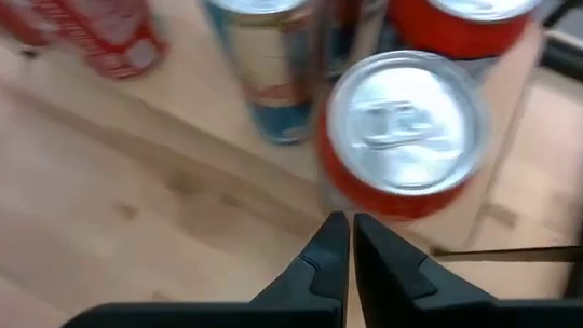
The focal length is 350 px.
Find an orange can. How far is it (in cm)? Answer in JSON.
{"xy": [461, 17], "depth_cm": 13.6}
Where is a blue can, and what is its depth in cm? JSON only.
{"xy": [267, 18], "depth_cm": 12.0}
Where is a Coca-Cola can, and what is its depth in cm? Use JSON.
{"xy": [96, 10], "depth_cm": 19.4}
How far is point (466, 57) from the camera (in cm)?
15.2
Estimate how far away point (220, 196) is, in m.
0.282
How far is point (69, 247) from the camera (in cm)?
27.0
